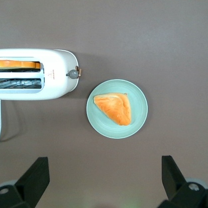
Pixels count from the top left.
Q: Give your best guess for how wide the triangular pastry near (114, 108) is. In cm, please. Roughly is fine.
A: 10 cm
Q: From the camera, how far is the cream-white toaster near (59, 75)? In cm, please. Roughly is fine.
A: 47 cm
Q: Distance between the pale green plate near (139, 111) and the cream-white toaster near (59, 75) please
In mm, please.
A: 294 mm
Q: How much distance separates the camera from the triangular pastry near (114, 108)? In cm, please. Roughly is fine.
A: 60 cm
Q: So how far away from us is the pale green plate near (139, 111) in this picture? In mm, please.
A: 641 mm
